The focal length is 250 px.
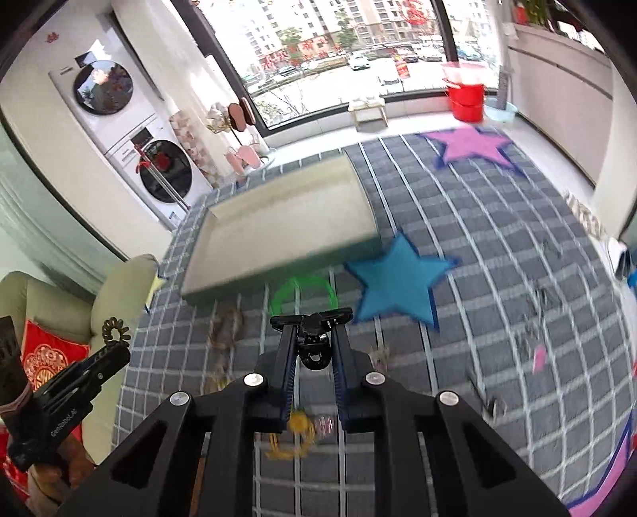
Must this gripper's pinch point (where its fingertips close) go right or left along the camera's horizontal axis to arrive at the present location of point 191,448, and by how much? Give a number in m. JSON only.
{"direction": "left", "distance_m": 0.034}

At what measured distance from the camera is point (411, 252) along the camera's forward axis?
10.32 inches

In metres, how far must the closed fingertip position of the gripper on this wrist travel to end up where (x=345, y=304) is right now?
0.132

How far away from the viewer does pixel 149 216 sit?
39.81 inches

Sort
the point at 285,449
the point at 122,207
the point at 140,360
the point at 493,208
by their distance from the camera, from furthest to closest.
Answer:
the point at 122,207 > the point at 140,360 > the point at 493,208 > the point at 285,449

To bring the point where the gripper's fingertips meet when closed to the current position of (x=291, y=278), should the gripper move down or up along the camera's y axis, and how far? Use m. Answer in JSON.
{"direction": "up", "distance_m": 0.028}

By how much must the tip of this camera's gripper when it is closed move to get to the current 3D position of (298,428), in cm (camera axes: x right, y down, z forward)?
(-1.3, 10.3, 5.6)

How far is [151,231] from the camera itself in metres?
1.016

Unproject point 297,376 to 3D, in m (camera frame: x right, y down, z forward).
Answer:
(-0.014, 0.105, 0.229)

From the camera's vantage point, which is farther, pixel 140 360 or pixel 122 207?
pixel 122 207

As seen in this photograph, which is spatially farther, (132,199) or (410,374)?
(132,199)

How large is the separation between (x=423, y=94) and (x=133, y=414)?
90.27 inches

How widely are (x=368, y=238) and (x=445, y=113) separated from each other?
198.2cm

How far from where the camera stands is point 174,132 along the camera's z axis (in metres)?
1.437

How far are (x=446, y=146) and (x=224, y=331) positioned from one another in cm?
46.7

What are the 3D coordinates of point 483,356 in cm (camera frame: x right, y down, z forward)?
(15.4, 7.6, 17.1)

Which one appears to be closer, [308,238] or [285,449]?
[285,449]

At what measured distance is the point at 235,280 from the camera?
295 mm

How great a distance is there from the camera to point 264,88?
62.37 inches

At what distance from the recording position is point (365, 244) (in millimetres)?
261

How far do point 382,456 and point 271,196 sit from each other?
0.429m

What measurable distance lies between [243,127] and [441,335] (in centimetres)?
182.4

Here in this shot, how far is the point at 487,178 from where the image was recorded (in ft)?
0.906

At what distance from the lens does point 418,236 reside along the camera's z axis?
0.889ft

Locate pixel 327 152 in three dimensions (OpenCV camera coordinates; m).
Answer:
(0.031, -0.244, 0.460)

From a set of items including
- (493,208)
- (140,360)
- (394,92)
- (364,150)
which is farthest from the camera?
(394,92)

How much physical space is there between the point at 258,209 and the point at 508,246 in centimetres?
39.0
